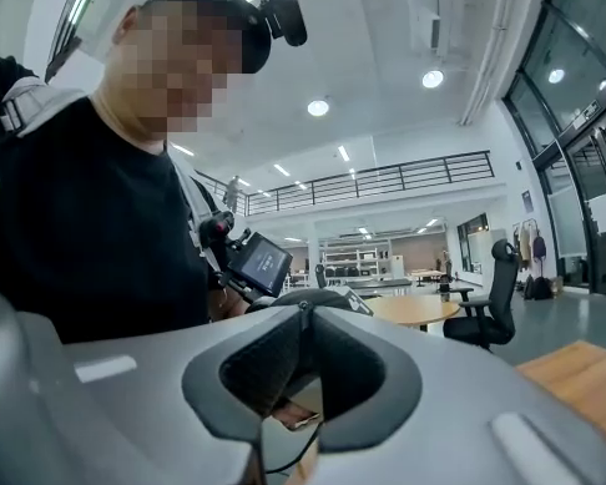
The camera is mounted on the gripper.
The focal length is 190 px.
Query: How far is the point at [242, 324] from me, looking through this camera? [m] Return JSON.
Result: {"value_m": 0.088}
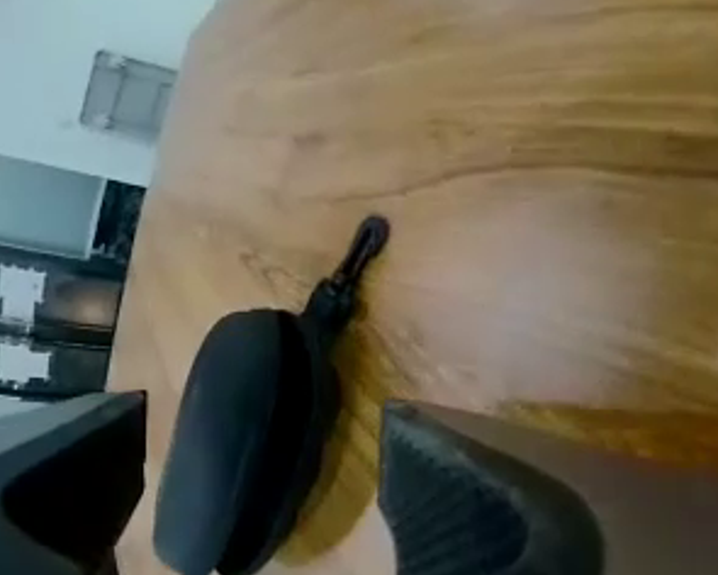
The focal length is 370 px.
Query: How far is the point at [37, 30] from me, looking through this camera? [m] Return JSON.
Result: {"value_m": 1.554}
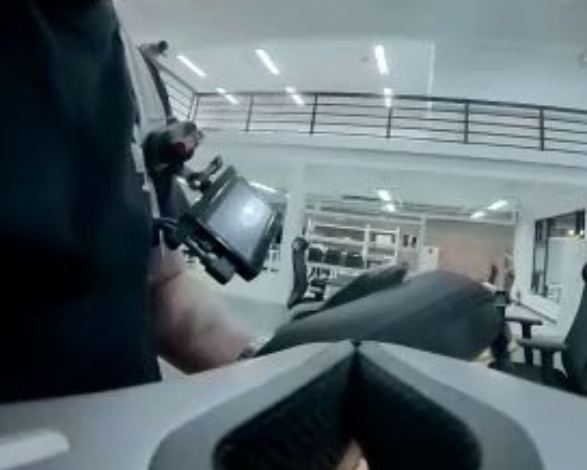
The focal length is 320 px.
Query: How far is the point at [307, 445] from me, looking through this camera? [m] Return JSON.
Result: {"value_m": 0.091}
